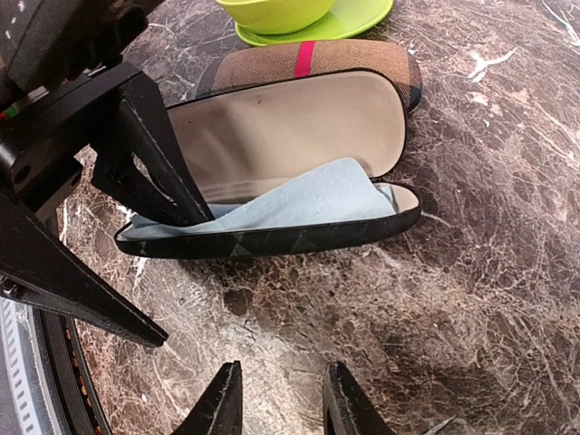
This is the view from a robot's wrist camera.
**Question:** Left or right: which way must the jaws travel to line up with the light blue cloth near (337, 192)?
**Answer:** right

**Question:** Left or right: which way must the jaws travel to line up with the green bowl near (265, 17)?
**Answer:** left

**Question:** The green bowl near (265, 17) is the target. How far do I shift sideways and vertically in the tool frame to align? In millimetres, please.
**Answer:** 14 millimetres left, 140 millimetres up

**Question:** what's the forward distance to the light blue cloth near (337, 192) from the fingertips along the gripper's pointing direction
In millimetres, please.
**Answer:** about 67 millimetres

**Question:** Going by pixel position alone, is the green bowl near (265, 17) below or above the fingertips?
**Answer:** above

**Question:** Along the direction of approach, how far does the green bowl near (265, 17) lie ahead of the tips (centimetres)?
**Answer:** about 20.0 centimetres

